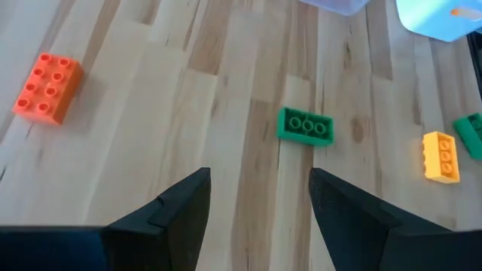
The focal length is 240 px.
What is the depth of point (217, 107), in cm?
28.3
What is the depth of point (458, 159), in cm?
35.8
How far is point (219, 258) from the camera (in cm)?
23.5
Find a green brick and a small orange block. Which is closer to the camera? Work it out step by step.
Green brick: at (305, 127), depth ≈ 29.0 cm
Small orange block: at (42, 102), depth ≈ 21.6 cm
Depths: 21.6 < 29.0
Answer: small orange block
